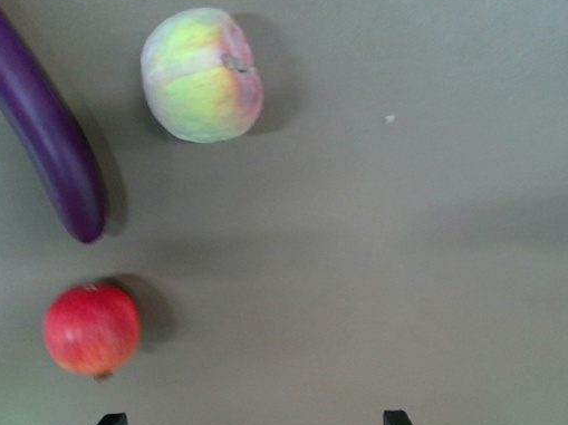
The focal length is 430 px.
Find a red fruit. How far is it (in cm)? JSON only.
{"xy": [92, 329], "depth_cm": 34.2}
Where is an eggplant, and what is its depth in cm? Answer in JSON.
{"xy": [31, 109], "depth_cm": 28.8}
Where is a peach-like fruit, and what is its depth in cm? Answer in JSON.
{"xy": [202, 74], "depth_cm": 24.0}
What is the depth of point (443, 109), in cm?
29.9
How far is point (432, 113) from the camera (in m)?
0.301
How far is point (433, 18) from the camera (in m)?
0.275
